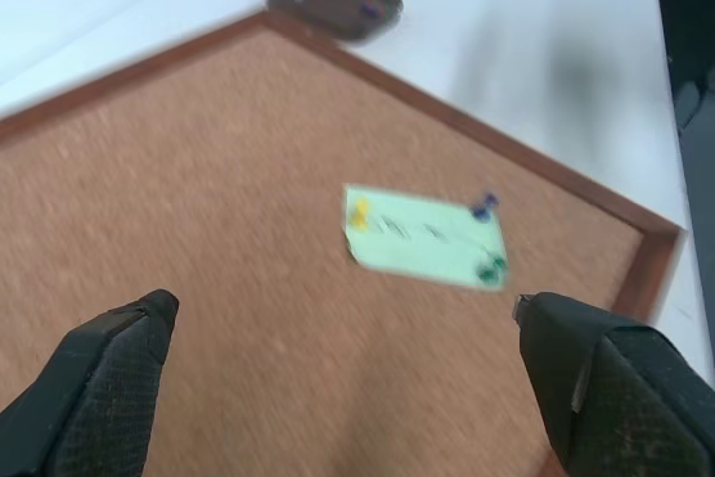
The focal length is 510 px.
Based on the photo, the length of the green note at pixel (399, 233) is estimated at eight centimetres.
